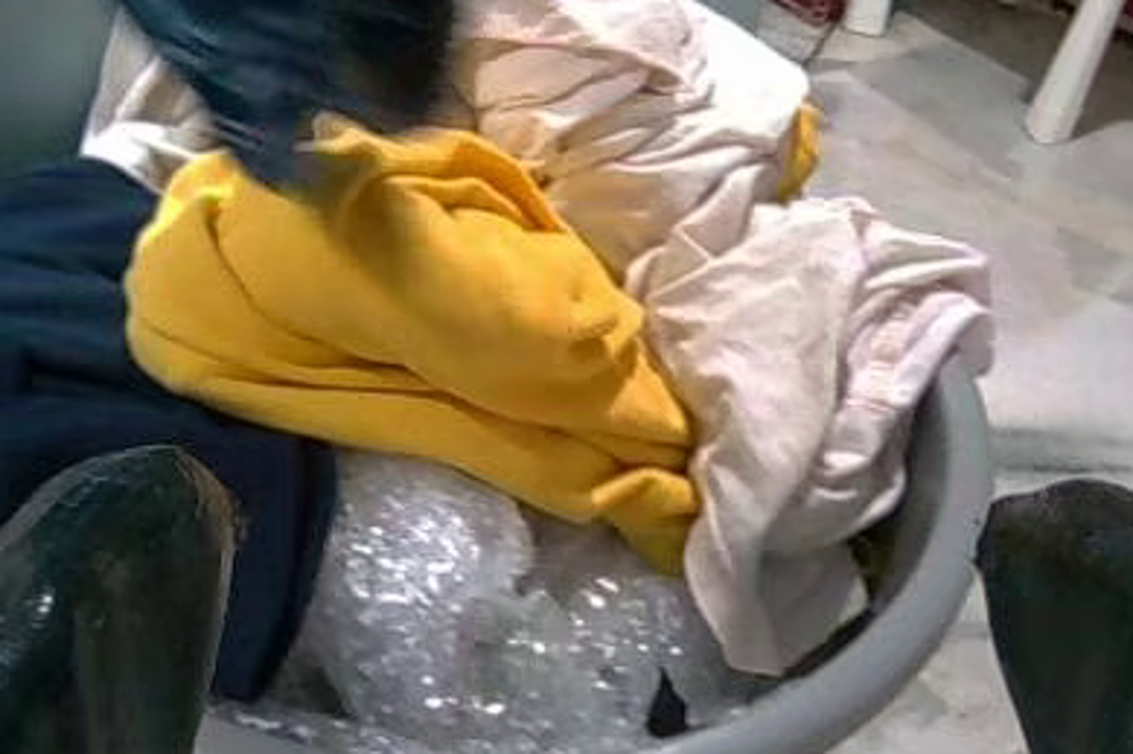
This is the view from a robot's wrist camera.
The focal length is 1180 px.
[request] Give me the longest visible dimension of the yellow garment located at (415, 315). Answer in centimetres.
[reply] 15.5
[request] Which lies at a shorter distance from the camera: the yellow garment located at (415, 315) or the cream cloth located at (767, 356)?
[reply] yellow garment
